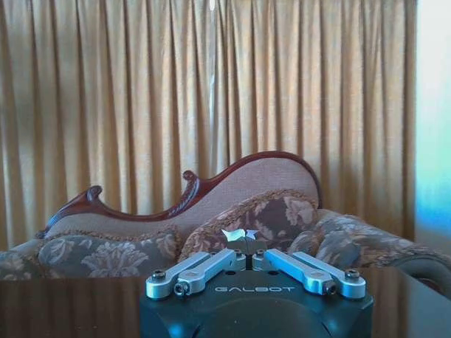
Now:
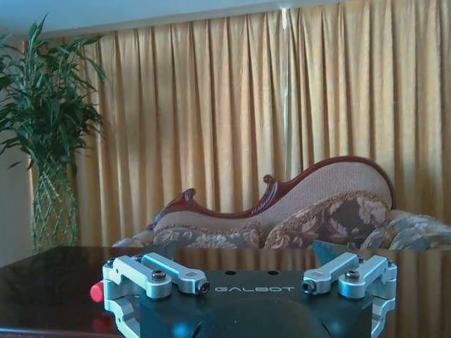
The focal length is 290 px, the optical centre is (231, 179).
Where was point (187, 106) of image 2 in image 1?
[96, 88]
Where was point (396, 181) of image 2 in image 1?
[322, 178]
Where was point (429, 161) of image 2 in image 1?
[352, 159]
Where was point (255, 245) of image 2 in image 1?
[170, 253]
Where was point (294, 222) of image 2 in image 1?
[216, 225]
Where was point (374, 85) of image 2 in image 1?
[303, 80]
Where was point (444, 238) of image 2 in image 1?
[372, 241]
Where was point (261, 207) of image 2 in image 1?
[180, 207]
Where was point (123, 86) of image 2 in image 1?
[11, 56]
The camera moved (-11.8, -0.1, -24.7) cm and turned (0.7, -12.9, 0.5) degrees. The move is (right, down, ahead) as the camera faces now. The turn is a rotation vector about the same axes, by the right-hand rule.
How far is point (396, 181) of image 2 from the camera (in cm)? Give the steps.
Match in image 1: (322, 178)
Lens distortion: small
With the camera's turn undone = (322, 178) rotated by (-0.7, 12.9, -0.5) degrees = (401, 180)
Shift in x = 401 - 396 = 5 px, too small to triangulate
Depth ~ 237.8 cm
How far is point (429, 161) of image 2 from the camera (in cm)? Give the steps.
Match in image 1: (352, 159)
Lens distortion: small
With the camera's turn undone = (352, 159) rotated by (-0.7, 12.9, -0.5) degrees = (438, 159)
Shift in x = 438 - 429 = 9 px, too small to triangulate
Depth ~ 234.3 cm
